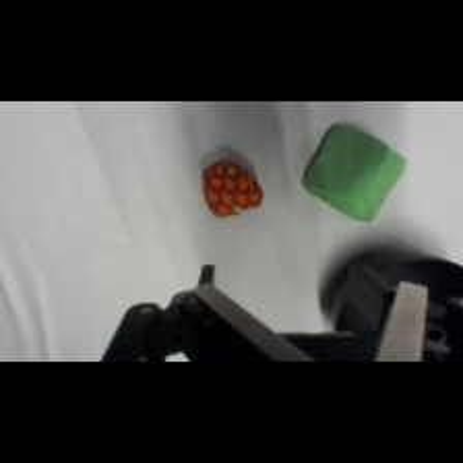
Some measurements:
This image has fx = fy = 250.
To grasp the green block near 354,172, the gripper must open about 9 centimetres.
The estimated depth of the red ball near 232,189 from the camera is 26 centimetres.
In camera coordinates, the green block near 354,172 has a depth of 26 centimetres.
